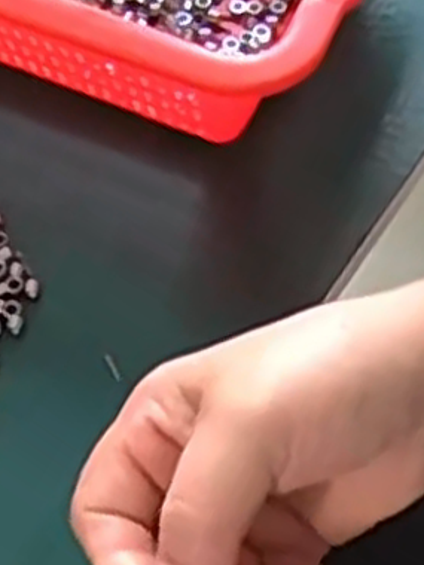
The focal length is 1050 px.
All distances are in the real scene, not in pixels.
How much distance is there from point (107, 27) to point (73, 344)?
0.128 m

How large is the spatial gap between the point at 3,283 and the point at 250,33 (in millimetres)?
163

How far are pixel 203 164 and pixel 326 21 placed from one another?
98 millimetres

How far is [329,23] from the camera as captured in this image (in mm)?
369

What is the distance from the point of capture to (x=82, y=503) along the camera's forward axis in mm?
322

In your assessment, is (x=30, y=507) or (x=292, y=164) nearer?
(x=30, y=507)

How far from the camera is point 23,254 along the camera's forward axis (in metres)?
0.429

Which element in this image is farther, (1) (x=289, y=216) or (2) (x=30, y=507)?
(1) (x=289, y=216)

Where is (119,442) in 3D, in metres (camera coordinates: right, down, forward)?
(-0.028, 0.048, 0.323)

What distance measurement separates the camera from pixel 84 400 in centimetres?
40.7

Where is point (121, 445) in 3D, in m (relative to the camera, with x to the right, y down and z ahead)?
(-0.028, 0.048, 0.322)

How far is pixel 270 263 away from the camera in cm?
43.7

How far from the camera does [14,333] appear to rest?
0.416 m

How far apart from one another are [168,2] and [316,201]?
0.396ft

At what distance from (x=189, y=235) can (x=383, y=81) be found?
0.388 feet

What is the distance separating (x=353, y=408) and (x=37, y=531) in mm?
141

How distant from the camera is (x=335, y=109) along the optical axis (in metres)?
0.463

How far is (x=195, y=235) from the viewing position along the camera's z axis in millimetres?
435

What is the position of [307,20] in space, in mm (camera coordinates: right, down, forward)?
(34, -92, 363)

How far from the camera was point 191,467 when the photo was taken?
0.967ft
